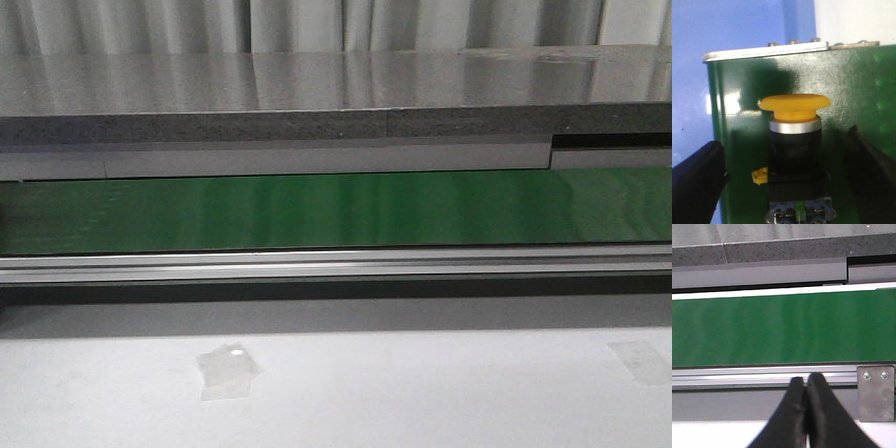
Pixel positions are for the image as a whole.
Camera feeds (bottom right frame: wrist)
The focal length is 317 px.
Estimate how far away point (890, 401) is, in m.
0.298
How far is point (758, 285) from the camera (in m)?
0.618
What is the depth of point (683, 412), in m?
0.347
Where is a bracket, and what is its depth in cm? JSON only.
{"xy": [878, 393], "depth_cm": 29.5}
